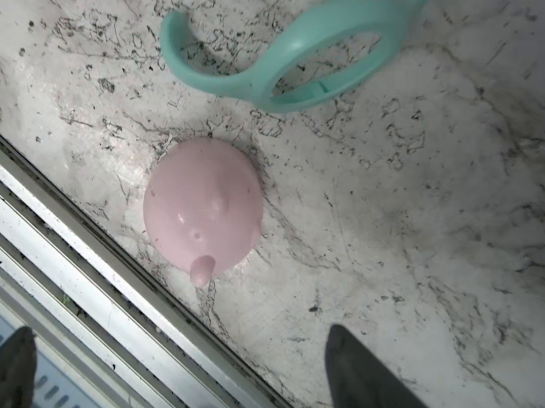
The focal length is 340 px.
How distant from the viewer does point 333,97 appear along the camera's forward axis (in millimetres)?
199

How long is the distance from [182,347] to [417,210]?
0.17 meters

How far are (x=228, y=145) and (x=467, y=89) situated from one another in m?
0.13

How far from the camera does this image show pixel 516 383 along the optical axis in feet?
0.88

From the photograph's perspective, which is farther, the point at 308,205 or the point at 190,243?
the point at 308,205

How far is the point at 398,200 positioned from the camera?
0.22 m

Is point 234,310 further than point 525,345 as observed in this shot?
No

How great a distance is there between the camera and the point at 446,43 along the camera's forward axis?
0.20 meters

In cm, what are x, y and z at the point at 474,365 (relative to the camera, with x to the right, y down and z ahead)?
(11.6, 8.9, 26.2)

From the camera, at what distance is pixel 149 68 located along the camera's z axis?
0.588ft

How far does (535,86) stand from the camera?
211mm

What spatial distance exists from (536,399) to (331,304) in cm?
13.3

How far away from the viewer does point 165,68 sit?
181 millimetres

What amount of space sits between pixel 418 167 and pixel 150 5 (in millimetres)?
173

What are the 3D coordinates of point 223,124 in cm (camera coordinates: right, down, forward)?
(-2.9, -4.4, 19.6)

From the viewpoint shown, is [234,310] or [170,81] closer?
[170,81]

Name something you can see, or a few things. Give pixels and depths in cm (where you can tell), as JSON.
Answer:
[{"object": "mint handle", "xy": [323, 60]}, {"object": "pink cap", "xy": [203, 210], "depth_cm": 15.7}]

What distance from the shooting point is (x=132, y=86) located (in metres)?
0.18
